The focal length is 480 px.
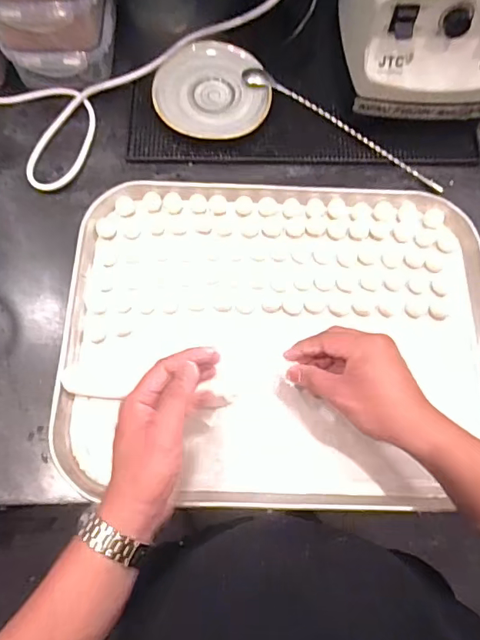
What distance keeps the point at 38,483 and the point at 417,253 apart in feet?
1.597

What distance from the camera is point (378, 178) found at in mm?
601

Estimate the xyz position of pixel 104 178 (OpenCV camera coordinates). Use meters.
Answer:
(-0.169, -0.177, 0.593)

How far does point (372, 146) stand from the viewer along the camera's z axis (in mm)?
601

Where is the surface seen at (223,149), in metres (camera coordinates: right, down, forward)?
(-0.021, -0.216, 0.605)

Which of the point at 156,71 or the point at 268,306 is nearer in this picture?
the point at 268,306

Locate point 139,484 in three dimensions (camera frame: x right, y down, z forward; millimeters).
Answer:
(-75, 123, 358)

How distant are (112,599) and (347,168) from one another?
52.4cm

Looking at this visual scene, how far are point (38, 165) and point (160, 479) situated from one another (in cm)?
43.2

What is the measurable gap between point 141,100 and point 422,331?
453mm

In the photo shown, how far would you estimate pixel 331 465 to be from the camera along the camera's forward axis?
0.482 metres

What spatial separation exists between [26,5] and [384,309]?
1.677 ft

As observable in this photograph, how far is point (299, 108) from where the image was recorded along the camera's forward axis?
23.79 inches

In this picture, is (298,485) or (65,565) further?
(298,485)

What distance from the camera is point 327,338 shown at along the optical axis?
0.449m

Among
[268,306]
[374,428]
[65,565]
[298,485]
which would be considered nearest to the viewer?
[65,565]

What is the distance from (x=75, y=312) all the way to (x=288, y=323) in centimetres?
23.6

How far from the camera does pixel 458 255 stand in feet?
1.844

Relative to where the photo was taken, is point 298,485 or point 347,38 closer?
point 298,485

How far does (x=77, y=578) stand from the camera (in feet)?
1.124

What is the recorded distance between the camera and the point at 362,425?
0.414 meters

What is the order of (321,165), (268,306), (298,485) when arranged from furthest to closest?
(321,165), (268,306), (298,485)

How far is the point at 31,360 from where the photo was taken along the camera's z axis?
1.703ft
